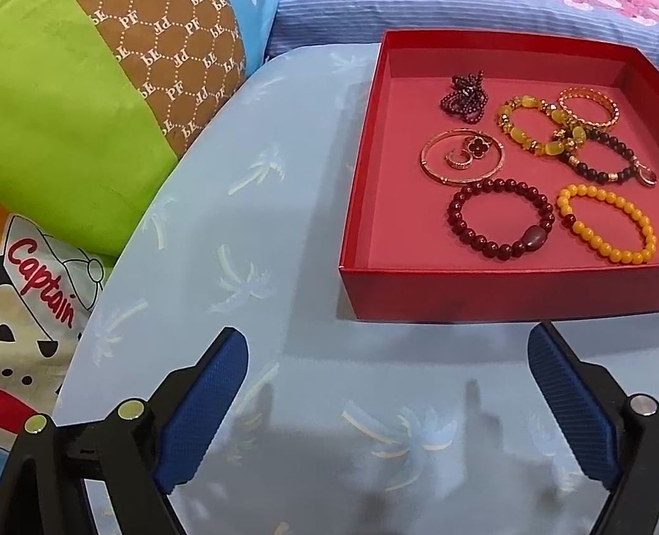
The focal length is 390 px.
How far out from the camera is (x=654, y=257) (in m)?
0.171

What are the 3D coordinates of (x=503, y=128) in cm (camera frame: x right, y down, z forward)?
(12.7, -10.1, 25.1)

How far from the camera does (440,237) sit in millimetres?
213

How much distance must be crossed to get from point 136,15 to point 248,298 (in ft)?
0.804

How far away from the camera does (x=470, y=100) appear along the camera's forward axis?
0.270m

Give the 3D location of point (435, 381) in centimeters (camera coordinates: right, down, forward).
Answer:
(4.8, 5.5, 17.3)

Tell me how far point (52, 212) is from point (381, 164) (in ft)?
0.795

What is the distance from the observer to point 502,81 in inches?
11.27

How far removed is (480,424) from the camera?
156mm

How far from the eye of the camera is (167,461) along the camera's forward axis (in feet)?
0.217

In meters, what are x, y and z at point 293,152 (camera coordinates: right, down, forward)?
(-0.028, -0.086, 0.281)

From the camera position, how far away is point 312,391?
183 millimetres

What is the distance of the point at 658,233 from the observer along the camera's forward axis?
0.584ft

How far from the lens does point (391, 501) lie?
0.147 meters

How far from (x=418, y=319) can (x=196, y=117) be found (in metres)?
0.266

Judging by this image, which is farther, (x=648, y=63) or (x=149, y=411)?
(x=648, y=63)

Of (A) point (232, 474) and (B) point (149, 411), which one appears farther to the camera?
(A) point (232, 474)

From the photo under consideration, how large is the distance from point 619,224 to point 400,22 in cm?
33.7

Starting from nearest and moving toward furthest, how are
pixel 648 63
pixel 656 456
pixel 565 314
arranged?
pixel 656 456, pixel 565 314, pixel 648 63

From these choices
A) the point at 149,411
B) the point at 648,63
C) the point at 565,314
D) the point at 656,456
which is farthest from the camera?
the point at 648,63

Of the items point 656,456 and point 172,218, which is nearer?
point 656,456

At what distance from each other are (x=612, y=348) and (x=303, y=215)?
197 millimetres

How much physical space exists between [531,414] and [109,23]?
37.5cm
